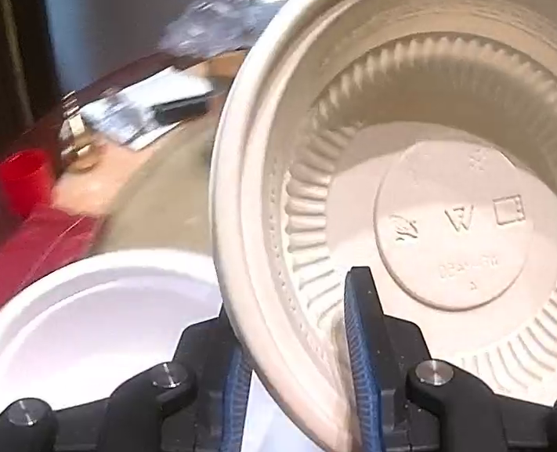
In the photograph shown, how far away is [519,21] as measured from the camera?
12.3cm

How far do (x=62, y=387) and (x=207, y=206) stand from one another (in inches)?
10.39

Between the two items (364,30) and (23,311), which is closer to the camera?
(364,30)

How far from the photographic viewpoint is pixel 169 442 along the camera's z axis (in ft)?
0.244

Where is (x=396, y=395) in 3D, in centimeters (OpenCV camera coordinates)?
(2.0, 3.1, 8.0)

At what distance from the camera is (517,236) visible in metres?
0.144

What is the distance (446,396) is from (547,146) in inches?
4.14

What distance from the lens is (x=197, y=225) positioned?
41.9 cm

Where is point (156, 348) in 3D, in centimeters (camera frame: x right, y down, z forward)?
(-5.3, 5.5, 20.2)

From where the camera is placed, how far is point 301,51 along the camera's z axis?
107 mm

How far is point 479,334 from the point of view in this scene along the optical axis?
139 millimetres

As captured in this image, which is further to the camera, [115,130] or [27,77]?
[27,77]

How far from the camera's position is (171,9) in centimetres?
160.2

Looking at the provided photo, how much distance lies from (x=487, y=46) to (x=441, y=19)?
1.8cm

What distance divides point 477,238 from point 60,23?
1.957 m

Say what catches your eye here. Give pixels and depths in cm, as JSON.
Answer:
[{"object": "white plates", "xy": [71, 332], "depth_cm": 19.4}, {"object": "beige bowl", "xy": [463, 191], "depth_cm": 14.4}]

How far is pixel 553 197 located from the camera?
145 millimetres

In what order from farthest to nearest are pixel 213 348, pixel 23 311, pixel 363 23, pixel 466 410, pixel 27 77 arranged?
pixel 27 77 → pixel 23 311 → pixel 363 23 → pixel 213 348 → pixel 466 410
